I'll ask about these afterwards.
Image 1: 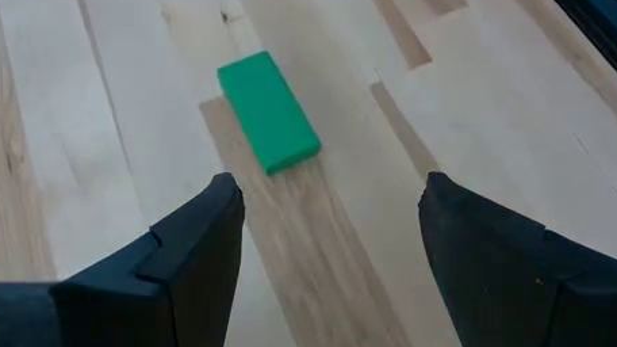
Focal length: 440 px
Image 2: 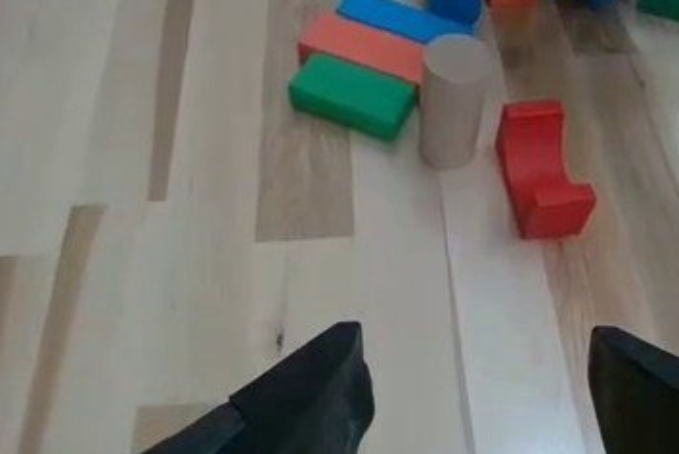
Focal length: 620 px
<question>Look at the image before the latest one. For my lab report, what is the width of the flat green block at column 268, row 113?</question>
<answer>roughly 3.0cm</answer>
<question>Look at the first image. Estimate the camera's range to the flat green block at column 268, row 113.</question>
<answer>Roughly 21.9cm.</answer>
